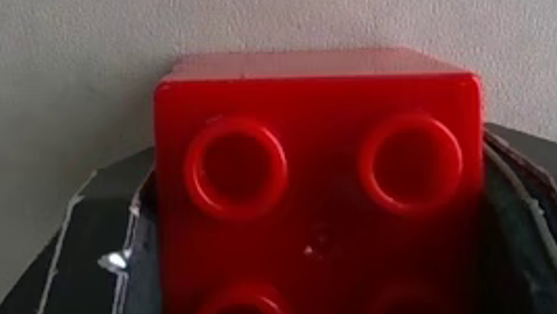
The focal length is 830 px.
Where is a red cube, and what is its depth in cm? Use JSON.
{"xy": [323, 173], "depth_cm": 7.8}
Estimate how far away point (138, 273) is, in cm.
7.2
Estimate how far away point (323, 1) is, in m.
0.102
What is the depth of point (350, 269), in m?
0.078
